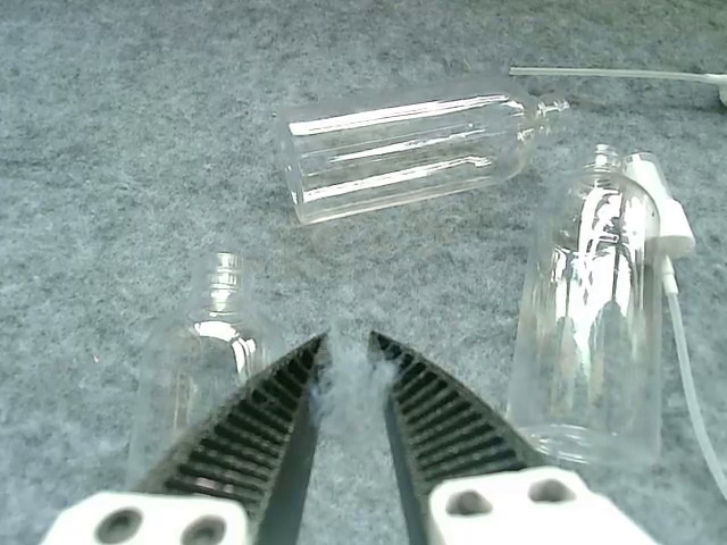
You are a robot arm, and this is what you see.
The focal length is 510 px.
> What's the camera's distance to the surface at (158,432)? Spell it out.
seventeen centimetres
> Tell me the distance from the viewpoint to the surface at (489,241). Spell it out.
twenty centimetres
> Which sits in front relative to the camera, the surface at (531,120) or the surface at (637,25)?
the surface at (531,120)
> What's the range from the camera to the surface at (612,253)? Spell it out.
eighteen centimetres
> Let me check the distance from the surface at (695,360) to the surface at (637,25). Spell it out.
eighteen centimetres
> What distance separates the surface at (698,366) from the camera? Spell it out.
nineteen centimetres
